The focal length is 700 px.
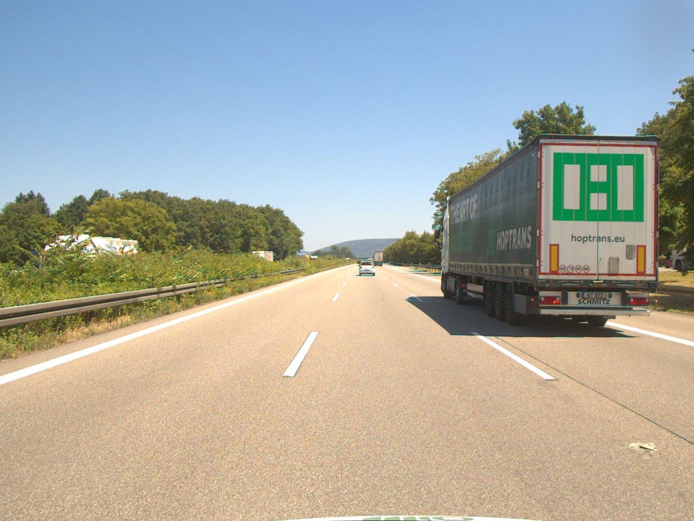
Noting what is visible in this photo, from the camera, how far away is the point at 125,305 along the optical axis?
723 inches

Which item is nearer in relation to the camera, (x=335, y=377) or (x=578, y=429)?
(x=578, y=429)

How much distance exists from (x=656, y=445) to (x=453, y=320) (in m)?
12.7

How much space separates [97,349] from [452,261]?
55.3ft

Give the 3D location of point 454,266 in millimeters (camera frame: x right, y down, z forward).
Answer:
(4065, 216, 26329)

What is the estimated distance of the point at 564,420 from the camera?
266 inches

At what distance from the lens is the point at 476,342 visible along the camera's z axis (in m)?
13.4

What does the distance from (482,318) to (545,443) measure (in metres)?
13.3

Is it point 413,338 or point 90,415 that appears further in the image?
point 413,338

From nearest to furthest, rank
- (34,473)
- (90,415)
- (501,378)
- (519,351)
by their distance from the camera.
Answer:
(34,473), (90,415), (501,378), (519,351)

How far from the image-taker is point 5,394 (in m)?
8.28

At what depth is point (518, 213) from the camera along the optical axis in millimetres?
16218

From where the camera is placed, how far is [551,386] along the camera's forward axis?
8.62 meters

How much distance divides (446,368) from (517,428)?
3.70 meters

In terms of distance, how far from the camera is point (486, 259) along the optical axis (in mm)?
20042

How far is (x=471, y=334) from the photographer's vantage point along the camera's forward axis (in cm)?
1489

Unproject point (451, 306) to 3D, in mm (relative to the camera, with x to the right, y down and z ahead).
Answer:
(3631, 1508, 24174)

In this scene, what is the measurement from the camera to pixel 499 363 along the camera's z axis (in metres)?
10.5

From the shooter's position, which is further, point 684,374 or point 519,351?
point 519,351

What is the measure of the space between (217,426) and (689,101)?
2806 cm

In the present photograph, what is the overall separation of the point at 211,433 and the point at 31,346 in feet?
23.9

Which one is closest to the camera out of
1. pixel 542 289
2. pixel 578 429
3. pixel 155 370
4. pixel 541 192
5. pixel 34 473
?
pixel 34 473

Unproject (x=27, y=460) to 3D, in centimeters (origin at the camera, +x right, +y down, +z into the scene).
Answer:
(-249, 149, 561)
